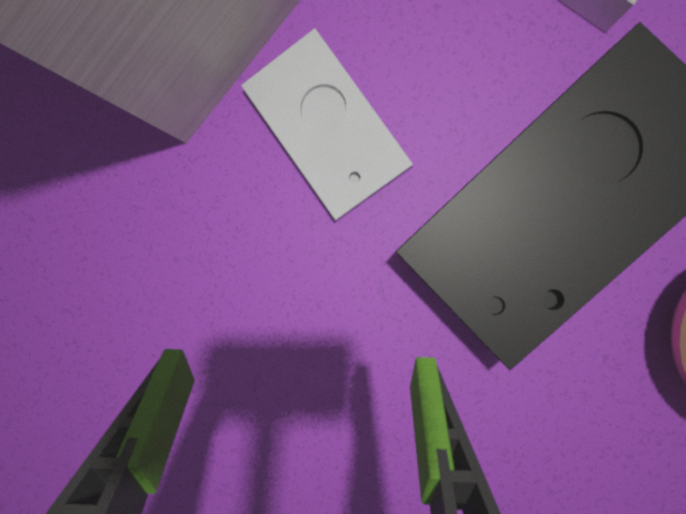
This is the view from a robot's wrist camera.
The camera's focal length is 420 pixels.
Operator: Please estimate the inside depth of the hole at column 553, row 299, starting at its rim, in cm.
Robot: 1
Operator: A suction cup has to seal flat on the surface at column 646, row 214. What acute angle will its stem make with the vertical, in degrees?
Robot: 0
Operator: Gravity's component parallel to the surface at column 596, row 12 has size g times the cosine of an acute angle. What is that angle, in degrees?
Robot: 0
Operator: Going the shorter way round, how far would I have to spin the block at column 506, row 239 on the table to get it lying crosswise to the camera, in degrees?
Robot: 44
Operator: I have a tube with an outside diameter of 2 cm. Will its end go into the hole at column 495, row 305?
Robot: no
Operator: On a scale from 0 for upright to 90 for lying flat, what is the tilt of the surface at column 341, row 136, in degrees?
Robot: 90
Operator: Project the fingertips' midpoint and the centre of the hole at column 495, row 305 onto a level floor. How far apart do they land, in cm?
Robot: 9
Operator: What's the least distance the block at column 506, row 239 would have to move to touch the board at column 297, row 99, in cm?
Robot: 3
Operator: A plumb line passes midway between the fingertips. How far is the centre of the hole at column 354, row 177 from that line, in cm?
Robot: 9
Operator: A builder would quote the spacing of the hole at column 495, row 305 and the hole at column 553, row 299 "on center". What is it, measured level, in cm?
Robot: 3
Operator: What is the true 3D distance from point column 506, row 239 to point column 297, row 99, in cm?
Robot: 16
